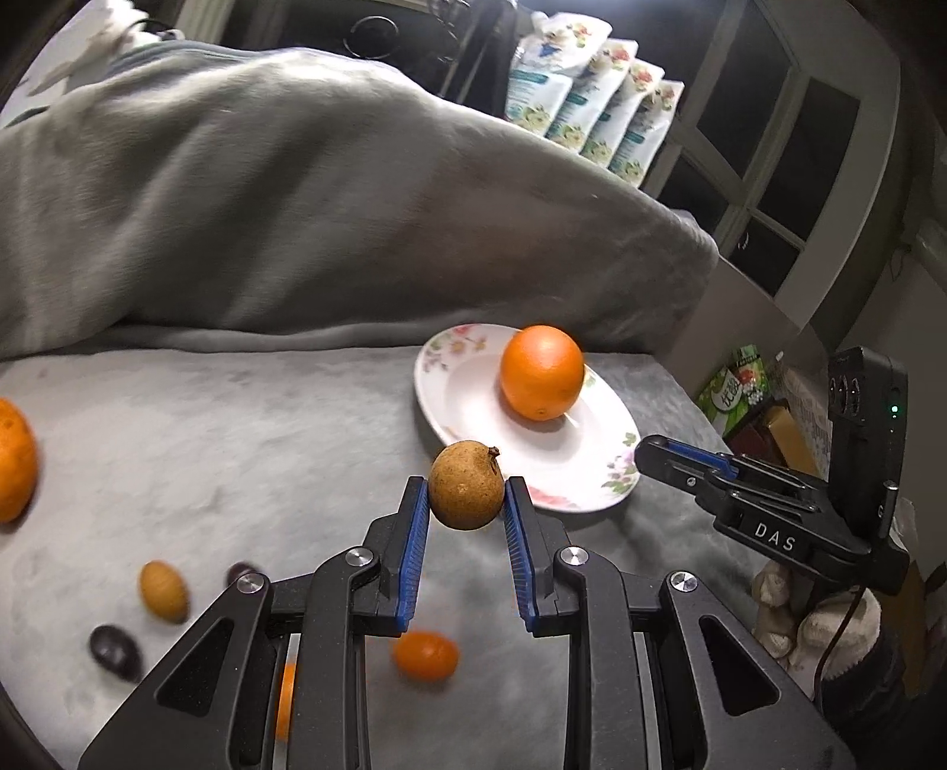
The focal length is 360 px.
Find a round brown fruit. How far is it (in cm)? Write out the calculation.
Position in the image: (467, 487)
Opposite edges: (428, 485), (504, 485)
Span in the image = 504 − 428 = 76 px
Actual span ≈ 2.4 cm
Depth = focal length × actual span / span in the image = 360 × 2.4 / 76 = 11.4 cm
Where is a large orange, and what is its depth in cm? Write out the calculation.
Position in the image: (541, 371)
Opposite edges: (534, 422), (549, 326)
Span in the image = √((549 − 534)² + (422 − 326)²) = 97 px
Actual span ≈ 7.1 cm
Depth = focal length × actual span / span in the image = 360 × 7.1 / 97 = 26.4 cm
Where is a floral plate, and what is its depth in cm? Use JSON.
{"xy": [473, 403], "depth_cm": 26.4}
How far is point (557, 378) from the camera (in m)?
0.241
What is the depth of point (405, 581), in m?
0.072
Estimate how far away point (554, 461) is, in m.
0.254
